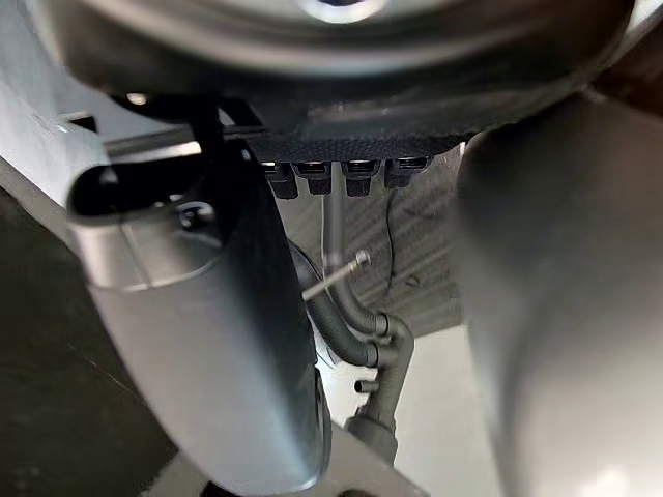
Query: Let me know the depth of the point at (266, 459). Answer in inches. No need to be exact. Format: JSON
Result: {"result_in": 3}
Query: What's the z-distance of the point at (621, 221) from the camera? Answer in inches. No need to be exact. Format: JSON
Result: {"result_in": 3}
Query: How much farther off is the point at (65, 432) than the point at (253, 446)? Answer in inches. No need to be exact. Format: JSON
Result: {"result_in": 3}
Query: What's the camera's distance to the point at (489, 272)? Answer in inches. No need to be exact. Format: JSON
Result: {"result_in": 3}
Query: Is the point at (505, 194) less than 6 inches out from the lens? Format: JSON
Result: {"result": true}
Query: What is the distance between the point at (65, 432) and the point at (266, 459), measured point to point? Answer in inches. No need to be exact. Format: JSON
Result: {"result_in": 6}
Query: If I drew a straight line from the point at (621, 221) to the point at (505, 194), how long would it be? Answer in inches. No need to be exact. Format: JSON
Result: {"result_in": 1}
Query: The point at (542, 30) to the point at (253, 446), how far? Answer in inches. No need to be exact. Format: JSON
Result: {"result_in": 3}
